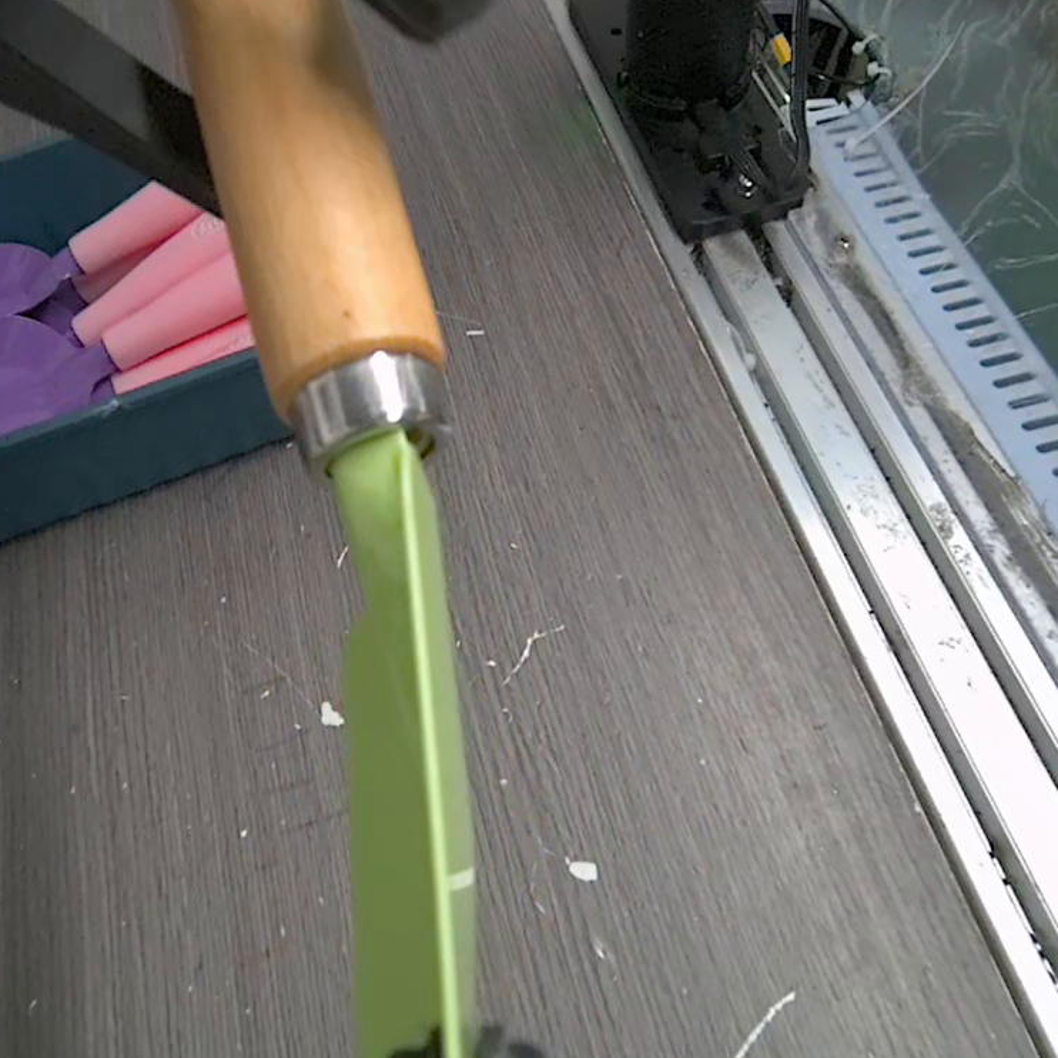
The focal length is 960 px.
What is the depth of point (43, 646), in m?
0.376
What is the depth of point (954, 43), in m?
0.493
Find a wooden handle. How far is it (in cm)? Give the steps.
Location: (281, 90)
Endpoints: (204, 136), (370, 90)
Apparent size = √((370 - 204)² + (136 - 90)²) = 172 px
Actual size ≈ 2.1 cm
Depth = focal length × actual size / apparent size = 960 × 2.1 / 172 = 11.7 cm
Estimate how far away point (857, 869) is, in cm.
30.8
